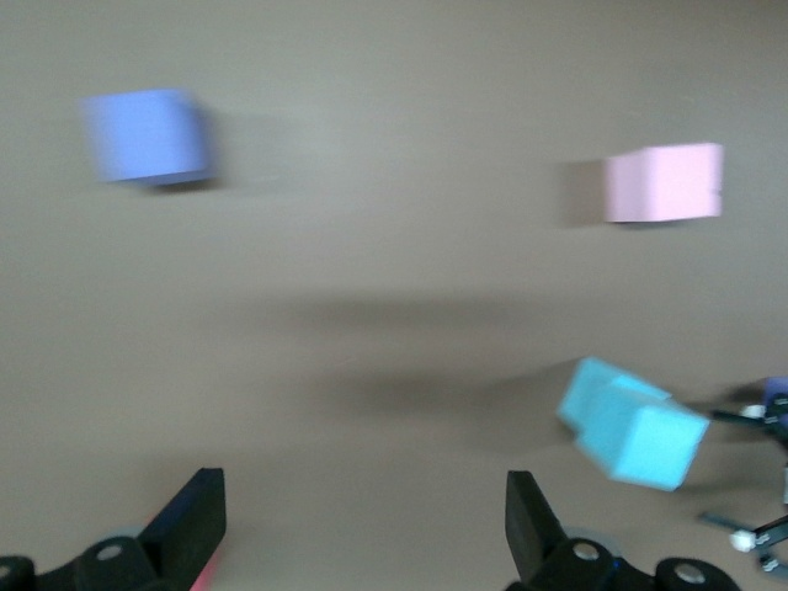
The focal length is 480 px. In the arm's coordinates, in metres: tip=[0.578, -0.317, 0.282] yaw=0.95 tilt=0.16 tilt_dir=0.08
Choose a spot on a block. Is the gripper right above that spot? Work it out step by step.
Block: at (658, 184)
Spot straight below the gripper: (354, 304)
Gap right in the picture ≈ 0.259 m
Gap up in the picture ≈ 0.103 m
Picture right, in the arm's axes = (cos(yaw), sin(yaw)) = (cos(0.95), sin(0.95)) = (0.582, 0.813)
Picture up, in the arm's axes = (-sin(yaw), cos(yaw)) = (-0.813, 0.582)
Move = gap right × picture right + gap up × picture up = 0.259 × (0.582, 0.813) + 0.103 × (-0.813, 0.582) = (0.067, 0.271) m
New position = tip + move = (0.578, -0.317) + (0.067, 0.271) = (0.645, -0.046) m
Length of the move = √(0.067² + 0.271²) = 0.279 m
Lined up (within 0.02 m)? 0.279 ≥ 0.02, so no
